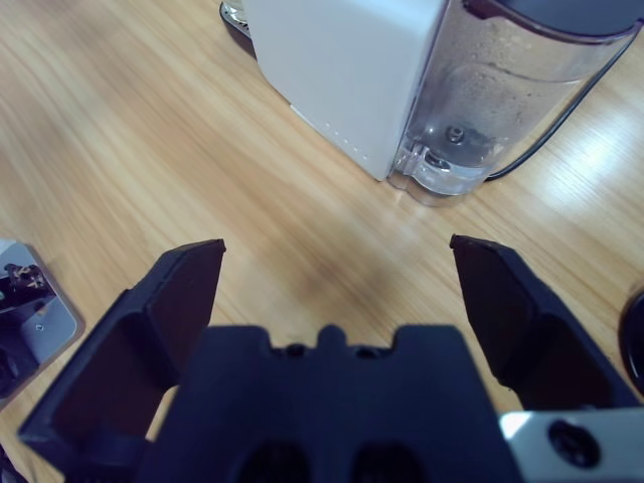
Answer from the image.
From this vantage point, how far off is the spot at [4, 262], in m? roughly 0.250 meters
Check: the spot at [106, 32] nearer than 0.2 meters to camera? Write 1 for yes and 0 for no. 0
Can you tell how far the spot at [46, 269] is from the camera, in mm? roughly 257 millimeters
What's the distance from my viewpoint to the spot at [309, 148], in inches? roughly 11.4 inches
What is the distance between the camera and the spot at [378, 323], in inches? roughly 9.7 inches
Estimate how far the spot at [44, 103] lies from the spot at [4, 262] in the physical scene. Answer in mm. roughly 179 millimeters
